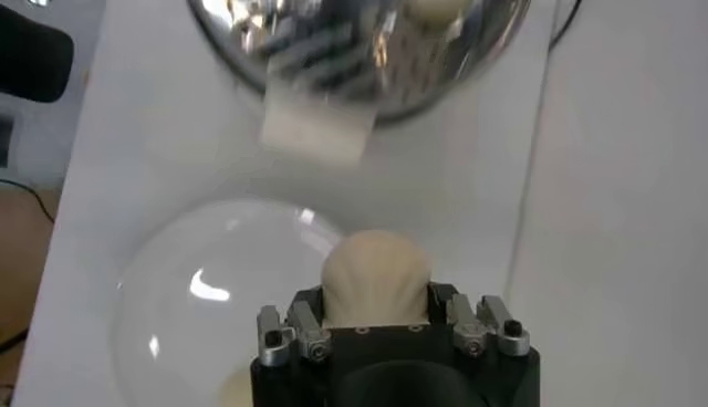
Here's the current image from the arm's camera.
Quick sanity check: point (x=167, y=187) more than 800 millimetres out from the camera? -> no
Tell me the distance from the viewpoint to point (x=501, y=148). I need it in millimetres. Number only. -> 549
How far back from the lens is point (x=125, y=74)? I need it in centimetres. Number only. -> 42.1
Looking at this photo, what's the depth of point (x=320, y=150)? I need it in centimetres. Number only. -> 29.6
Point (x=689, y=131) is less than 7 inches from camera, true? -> no
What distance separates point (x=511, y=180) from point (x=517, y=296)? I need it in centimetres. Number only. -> 17.3
